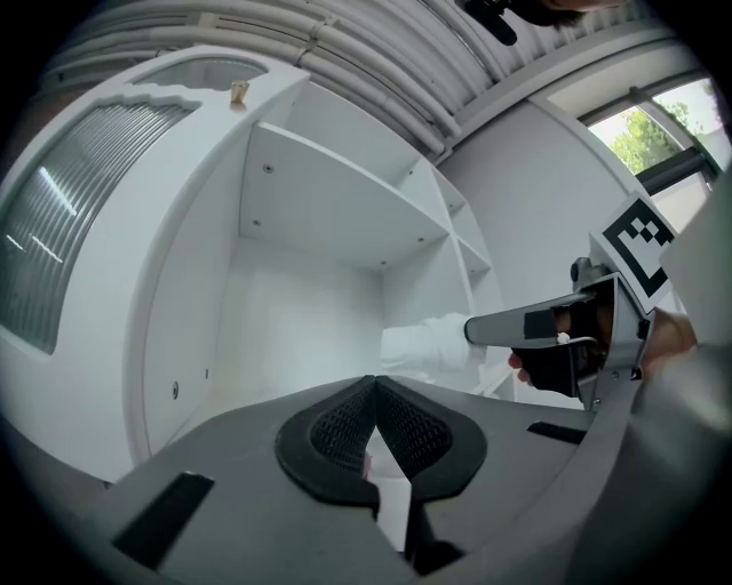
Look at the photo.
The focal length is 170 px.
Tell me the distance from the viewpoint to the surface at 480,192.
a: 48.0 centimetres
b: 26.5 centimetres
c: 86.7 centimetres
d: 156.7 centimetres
c
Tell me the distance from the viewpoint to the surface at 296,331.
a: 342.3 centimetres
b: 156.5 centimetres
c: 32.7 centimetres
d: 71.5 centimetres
c
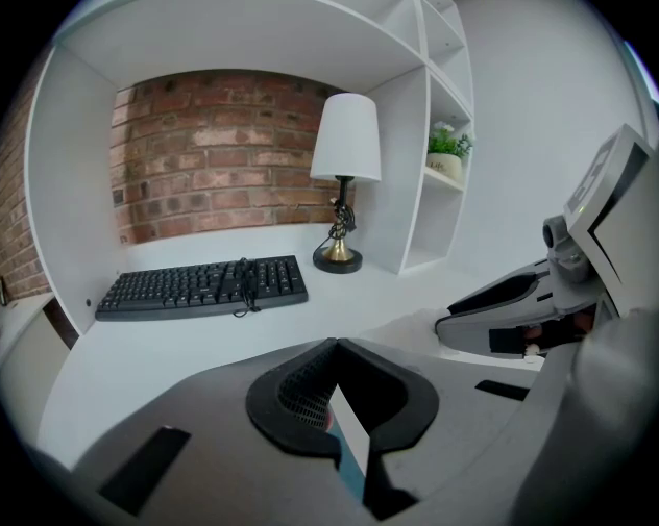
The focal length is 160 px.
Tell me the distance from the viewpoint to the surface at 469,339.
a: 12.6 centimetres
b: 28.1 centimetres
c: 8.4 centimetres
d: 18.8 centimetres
c
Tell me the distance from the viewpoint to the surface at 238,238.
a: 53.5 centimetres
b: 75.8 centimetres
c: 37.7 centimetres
c
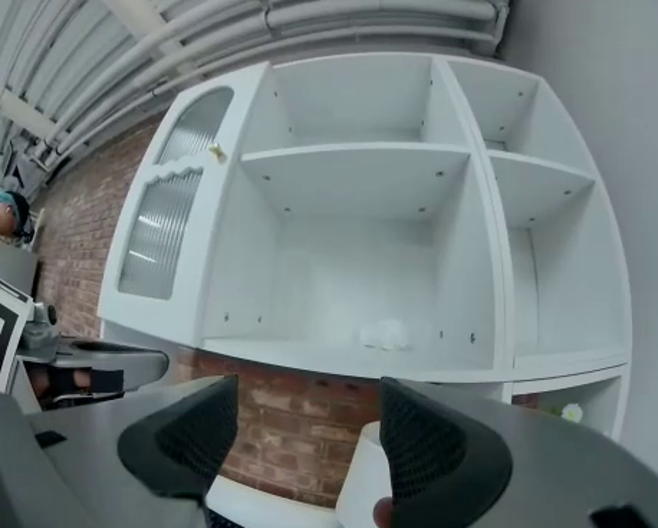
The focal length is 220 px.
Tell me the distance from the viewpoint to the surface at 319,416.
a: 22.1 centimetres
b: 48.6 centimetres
b
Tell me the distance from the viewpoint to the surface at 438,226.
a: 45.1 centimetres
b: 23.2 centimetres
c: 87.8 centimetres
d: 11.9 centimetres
a
